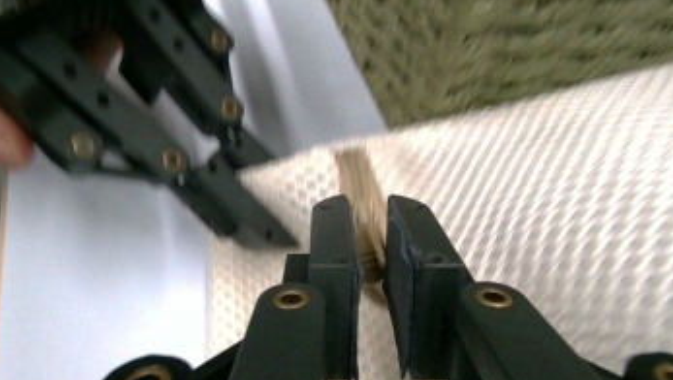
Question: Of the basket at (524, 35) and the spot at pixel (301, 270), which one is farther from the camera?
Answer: basket at (524, 35)

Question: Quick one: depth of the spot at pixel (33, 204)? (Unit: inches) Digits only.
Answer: 6.7

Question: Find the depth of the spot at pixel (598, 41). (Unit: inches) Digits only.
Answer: 5.4

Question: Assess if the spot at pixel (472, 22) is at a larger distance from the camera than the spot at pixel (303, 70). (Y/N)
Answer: N

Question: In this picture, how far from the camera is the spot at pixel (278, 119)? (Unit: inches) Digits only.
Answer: 7.5

